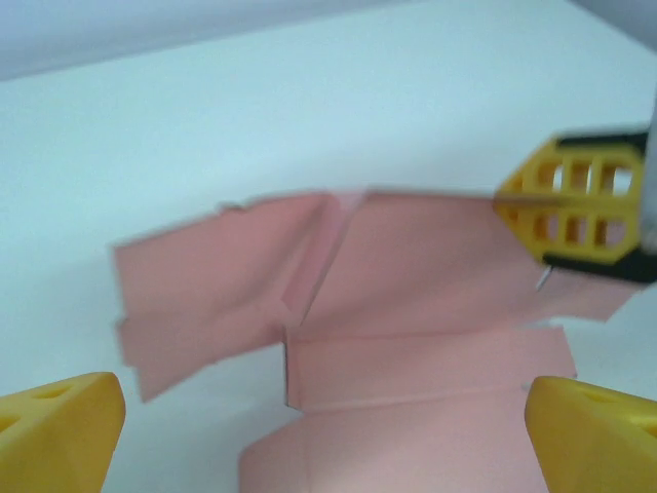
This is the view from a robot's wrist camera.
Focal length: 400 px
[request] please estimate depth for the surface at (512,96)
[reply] 45.0 cm
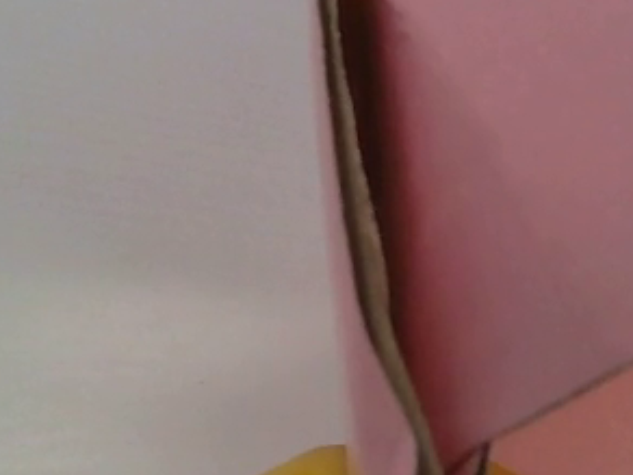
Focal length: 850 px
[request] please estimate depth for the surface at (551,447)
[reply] 11.9 cm
